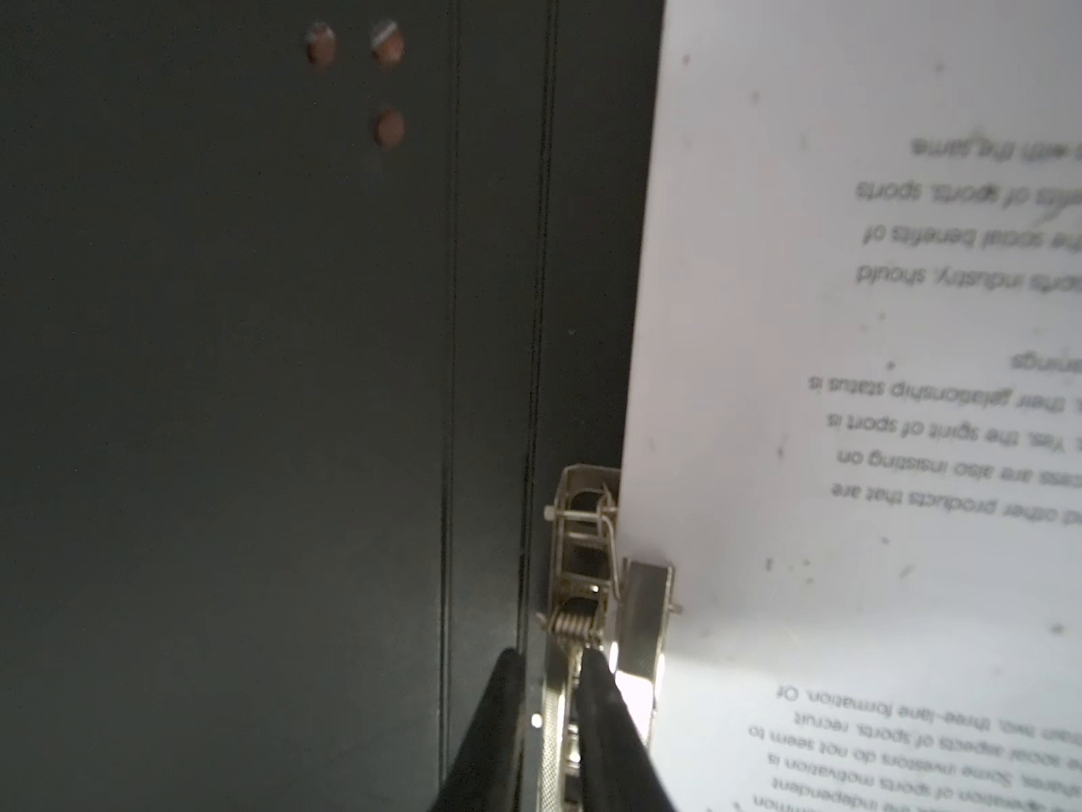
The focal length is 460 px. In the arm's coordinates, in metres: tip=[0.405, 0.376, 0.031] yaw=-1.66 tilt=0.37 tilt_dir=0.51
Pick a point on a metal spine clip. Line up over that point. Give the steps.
Metal spine clip: at (610, 596)
Going straight down, the gripper lands at: (550, 638)
Gap right in the picture ≈ 0.013 m
Gap up in the picture ≈ 0.011 m
Picture right, in the arm's axes = (cos(yaw), sin(yaw)) = (cos(-1.66), sin(-1.66)) = (-0.089, -0.996)
Picture up, in the arm's axes = (-sin(yaw), cos(yaw)) = (0.996, -0.089)
Move = gap right × picture right + gap up × picture up = 0.013 × (-0.089, -0.996) + 0.011 × (0.996, -0.089) = (0.010, -0.014) m
Goal = tip + move = (0.405, 0.376) + (0.010, -0.014) = (0.415, 0.362) m
Distance to move = √(0.010² + (-0.014)²) = 0.017 m
Lined up to begin with (within 0.02 m)? 0.017 < 0.02, so yes
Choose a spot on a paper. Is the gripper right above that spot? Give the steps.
Paper: at (916, 466)
Going straight down, the gripper lands at: (550, 638)
Gap right in the picture ≈ 0.070 m
Gap up in the picture ≈ 0.041 m
Picture right, in the arm's axes = (cos(yaw), sin(yaw)) = (cos(-1.66), sin(-1.66)) = (-0.089, -0.996)
Picture up, in the arm's axes = (-sin(yaw), cos(yaw)) = (0.996, -0.089)
Move = gap right × picture right + gap up × picture up = 0.070 × (-0.089, -0.996) + 0.041 × (0.996, -0.089) = (0.035, -0.073) m
Goal = tip + move = (0.405, 0.376) + (0.035, -0.073) = (0.440, 0.303) m
Distance to move = √(0.035² + (-0.073)²) = 0.081 m
Lined up (within 0.02 m)? 0.081 ≥ 0.02, so no
